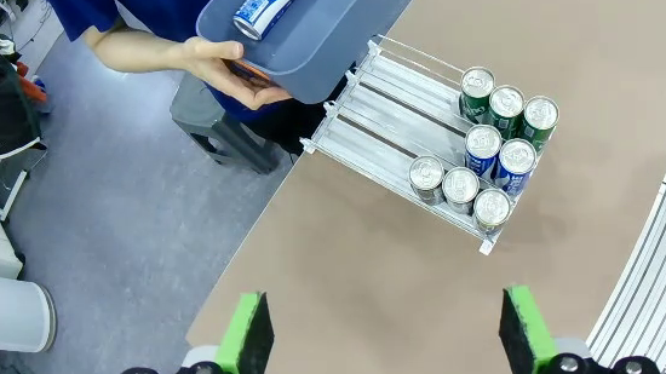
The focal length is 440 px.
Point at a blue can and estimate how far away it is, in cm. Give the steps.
Position in the image: (515, 167)
Edge pixels: (499, 159), (531, 174)
Apparent size = sqrt((531 - 499)**2 + (174 - 159)**2) = 35 px
Real size ~ 4.9 cm
Depth = focal length * real size / apparent size = 440 * 4.9 / 35 = 61.6 cm
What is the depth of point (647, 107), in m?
0.711
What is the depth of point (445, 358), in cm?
64.9
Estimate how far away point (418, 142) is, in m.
0.760
